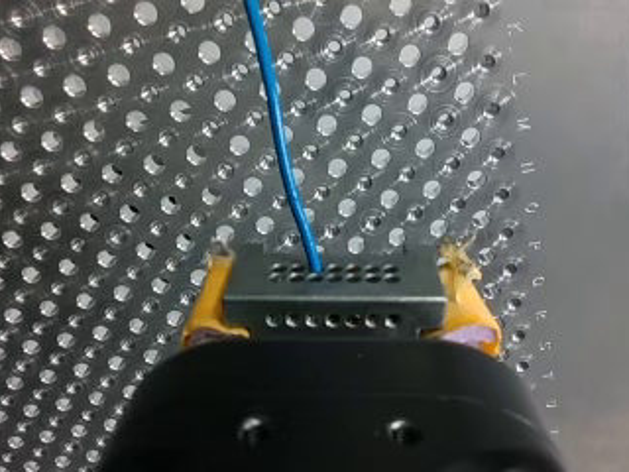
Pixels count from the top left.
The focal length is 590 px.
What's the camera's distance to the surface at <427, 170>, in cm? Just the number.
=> 29.2
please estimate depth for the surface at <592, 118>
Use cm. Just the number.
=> 28.2
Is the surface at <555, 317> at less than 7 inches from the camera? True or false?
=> False.
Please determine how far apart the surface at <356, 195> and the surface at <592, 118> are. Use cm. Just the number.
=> 11.9
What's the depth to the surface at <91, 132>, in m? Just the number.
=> 0.270
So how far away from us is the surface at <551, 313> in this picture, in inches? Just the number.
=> 12.9
